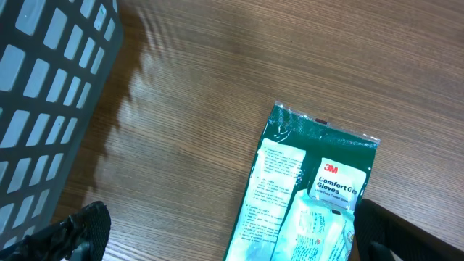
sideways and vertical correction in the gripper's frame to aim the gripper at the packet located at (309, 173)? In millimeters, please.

89 mm to the right / 90 mm down.

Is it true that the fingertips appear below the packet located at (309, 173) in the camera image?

Yes.

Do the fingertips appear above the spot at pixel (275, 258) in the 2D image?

Yes.

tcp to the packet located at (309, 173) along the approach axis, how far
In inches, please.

Roughly 5.9 in.

